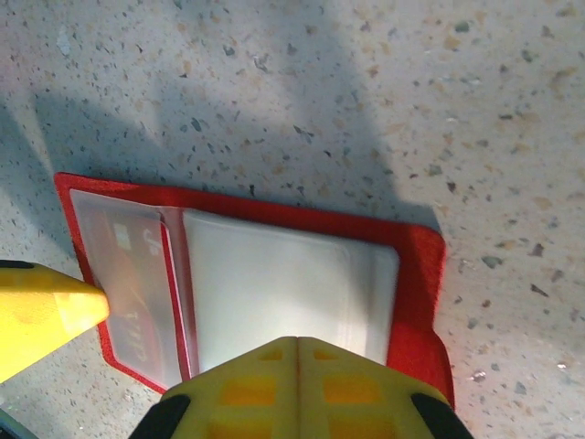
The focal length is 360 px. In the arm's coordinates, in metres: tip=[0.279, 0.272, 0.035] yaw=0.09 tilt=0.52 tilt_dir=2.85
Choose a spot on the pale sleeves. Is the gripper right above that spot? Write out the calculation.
Pale sleeves: pixel (274, 283)
Spot straight below the gripper: (325, 324)
Error right in the picture ≈ -0.017 m
Error up in the picture ≈ 0.011 m
Picture right, in the arm's axes = (cos(yaw), sin(yaw)) = (cos(0.09), sin(0.09)) = (0.996, 0.090)
Picture up, in the arm's axes = (-sin(yaw), cos(yaw)) = (-0.090, 0.996)
Move = error right · picture right + error up · picture up = -0.017 · (0.996, 0.090) + 0.011 · (-0.090, 0.996) = (-0.018, 0.009) m
Goal = tip + move = (0.279, 0.272) + (-0.018, 0.009) = (0.261, 0.281) m
Distance to move = √((-0.018)² + 0.009²) = 0.02012 m
Lined up (within 0.02 m)? 0.02012 ≥ 0.02, so no
